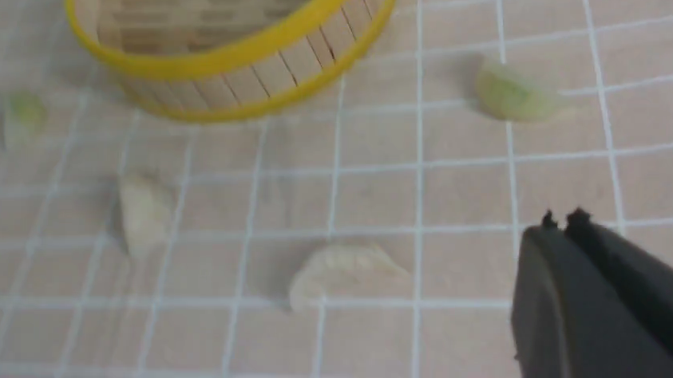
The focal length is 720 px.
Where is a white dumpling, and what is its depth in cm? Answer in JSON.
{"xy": [347, 274], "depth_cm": 37.8}
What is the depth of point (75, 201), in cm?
47.9
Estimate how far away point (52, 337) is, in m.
0.42
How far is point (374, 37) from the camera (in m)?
0.47
